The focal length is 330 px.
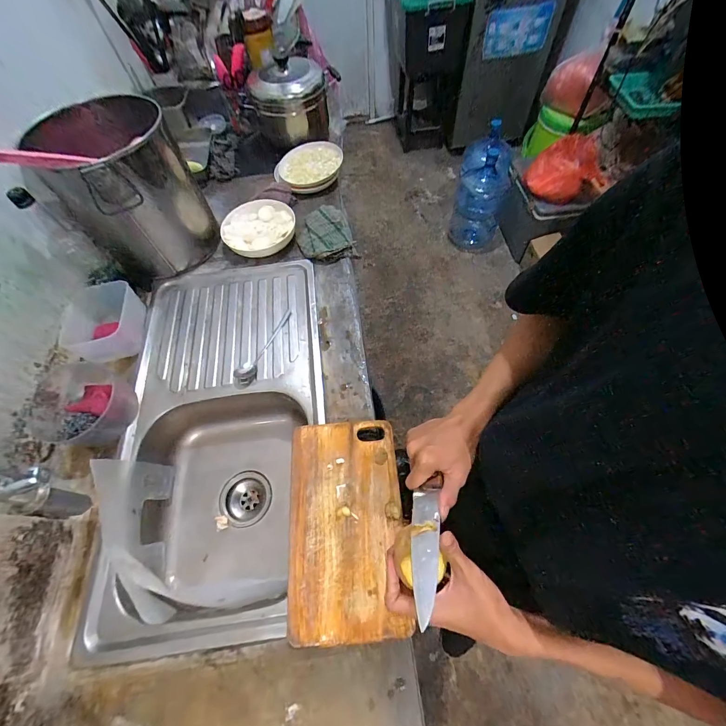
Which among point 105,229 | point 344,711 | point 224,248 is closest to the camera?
point 344,711

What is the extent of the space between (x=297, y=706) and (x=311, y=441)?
0.35 metres

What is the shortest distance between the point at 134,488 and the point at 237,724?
0.39m

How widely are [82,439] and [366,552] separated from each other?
543mm

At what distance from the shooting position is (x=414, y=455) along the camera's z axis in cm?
41.4

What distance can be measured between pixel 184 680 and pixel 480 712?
978mm

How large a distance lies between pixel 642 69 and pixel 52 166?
1.72 meters

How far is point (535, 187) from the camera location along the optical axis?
134.5 cm

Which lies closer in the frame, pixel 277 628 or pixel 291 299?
pixel 277 628

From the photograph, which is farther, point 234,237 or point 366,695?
point 234,237

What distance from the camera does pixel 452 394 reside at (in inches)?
55.16

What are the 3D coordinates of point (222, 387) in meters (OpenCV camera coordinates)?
(-0.283, 0.050, 0.663)

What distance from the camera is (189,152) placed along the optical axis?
1.02 meters

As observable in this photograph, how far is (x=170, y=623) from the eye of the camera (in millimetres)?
490

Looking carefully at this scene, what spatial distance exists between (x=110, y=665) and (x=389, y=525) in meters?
0.44

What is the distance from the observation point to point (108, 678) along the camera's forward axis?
46.1cm

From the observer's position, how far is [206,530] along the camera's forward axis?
656 millimetres

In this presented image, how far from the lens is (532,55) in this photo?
5.198 ft

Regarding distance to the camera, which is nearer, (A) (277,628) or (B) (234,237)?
(A) (277,628)

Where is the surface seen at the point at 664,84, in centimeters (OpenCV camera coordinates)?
(104.5, -96.3, 113.8)

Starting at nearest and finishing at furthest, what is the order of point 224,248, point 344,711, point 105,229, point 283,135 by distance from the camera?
point 344,711
point 105,229
point 224,248
point 283,135

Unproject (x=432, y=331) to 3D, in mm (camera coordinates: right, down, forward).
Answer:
(323, -146, 1527)

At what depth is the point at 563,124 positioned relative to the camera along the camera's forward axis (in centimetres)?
133.8
